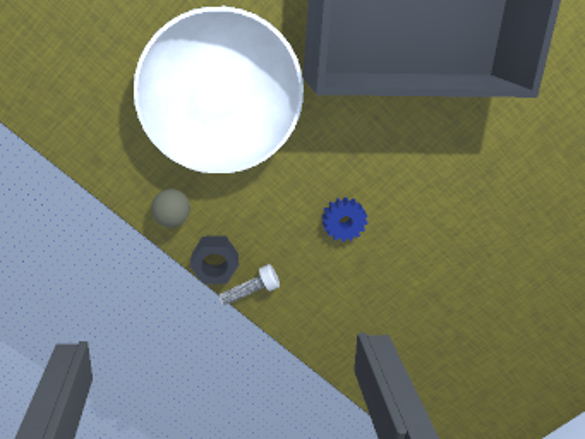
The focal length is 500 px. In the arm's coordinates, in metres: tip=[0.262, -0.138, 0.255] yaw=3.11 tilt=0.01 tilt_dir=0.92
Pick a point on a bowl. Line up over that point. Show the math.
Bowl: pixel (218, 90)
Spot straight below the gripper: (220, 93)
Gap right in the image ~ -0.002 m
Gap up in the image ~ 0.003 m
Image right, in the arm's axes = (cos(yaw), sin(yaw)) = (cos(3.11), sin(3.11)) = (-1.000, 0.032)
Image up, in the arm's axes = (-sin(yaw), cos(yaw)) = (-0.032, -1.000)
Move = gap right * image right + gap up * image up = -0.002 * (-1.000, 0.032) + 0.003 * (-0.032, -1.000) = (0.002, -0.003) m
Target = tip + move = (0.262, -0.138) + (0.002, -0.003) = (0.264, -0.141) m
Distance to move = sqrt(0.002**2 + (-0.003)**2) = 0.004 m
Lined up before moving (within 0.02 m)? 0.004 < 0.02, so yes
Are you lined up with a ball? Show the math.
Ball: pixel (170, 208)
Spot straight below the gripper: (220, 93)
Gap right in the image ~ -0.044 m
Gap up in the image ~ -0.090 m
Image right, in the arm's axes = (cos(yaw), sin(yaw)) = (cos(3.11), sin(3.11)) = (-1.000, 0.032)
Image up, in the arm's axes = (-sin(yaw), cos(yaw)) = (-0.032, -1.000)
Move = gap right * image right + gap up * image up = -0.044 * (-1.000, 0.032) + (-0.090) * (-0.032, -1.000) = (0.047, 0.089) m
Target = tip + move = (0.262, -0.138) + (0.047, 0.089) = (0.309, -0.049) m
Distance to move = sqrt(0.047**2 + 0.089**2) = 0.101 m
Lined up (within 0.02 m)? 0.101 >= 0.02, so no
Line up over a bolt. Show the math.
Bolt: pixel (253, 285)
Spot straight below the gripper: (220, 93)
Gap right in the image ~ 0.027 m
Gap up in the image ~ -0.179 m
Image right, in the arm's axes = (cos(yaw), sin(yaw)) = (cos(3.11), sin(3.11)) = (-1.000, 0.032)
Image up, in the arm's axes = (-sin(yaw), cos(yaw)) = (-0.032, -1.000)
Move = gap right * image right + gap up * image up = 0.027 * (-1.000, 0.032) + (-0.179) * (-0.032, -1.000) = (-0.021, 0.180) m
Target = tip + move = (0.262, -0.138) + (-0.021, 0.180) = (0.241, 0.042) m
Distance to move = sqrt((-0.021)**2 + 0.180**2) = 0.181 m
Lined up before moving (within 0.02 m)? 0.181 >= 0.02, so no
